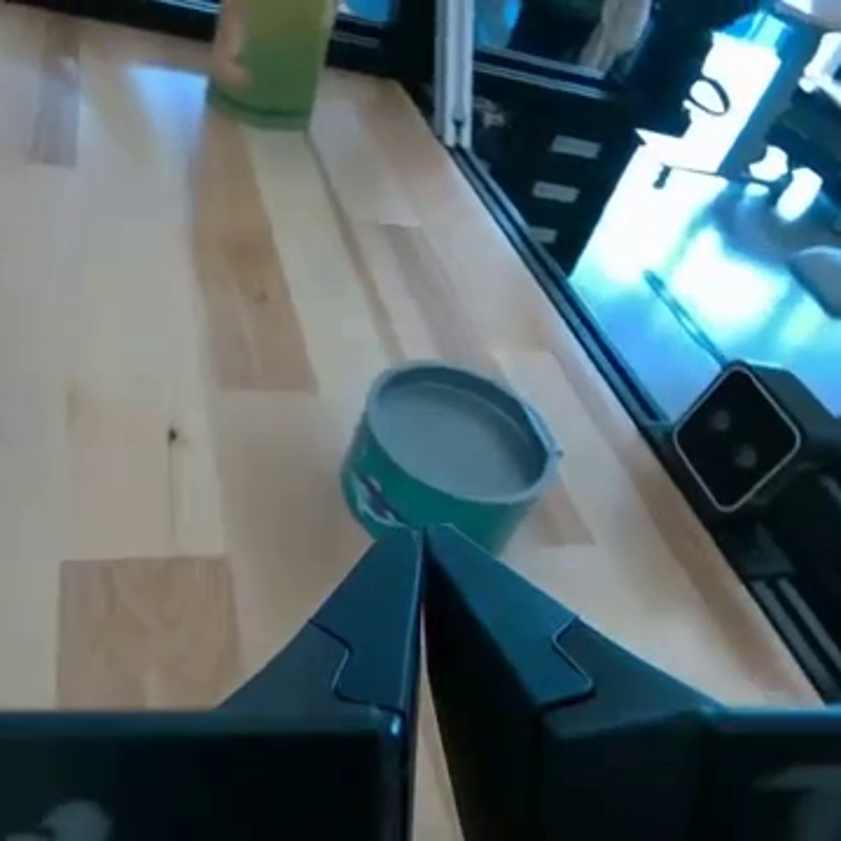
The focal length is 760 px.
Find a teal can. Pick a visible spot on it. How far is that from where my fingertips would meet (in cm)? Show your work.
Where the fingertips would meet: at (418, 560), depth ≈ 11.0 cm
Teal can: at (452, 456), depth ≈ 23.6 cm
Ahead = object depth - fingertip depth = 23.6 - 11.0 = 12.6 cm
Right of the fingertips ≈ 2.2 cm
Down from the fingertips ≈ -1.0 cm
Distance = √(ahead² + right² + down²) = √(12.6² + 2.2² + (-1.0)²) = 12.8 cm
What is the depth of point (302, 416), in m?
0.270
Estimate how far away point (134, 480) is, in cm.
22.8
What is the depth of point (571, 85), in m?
0.578
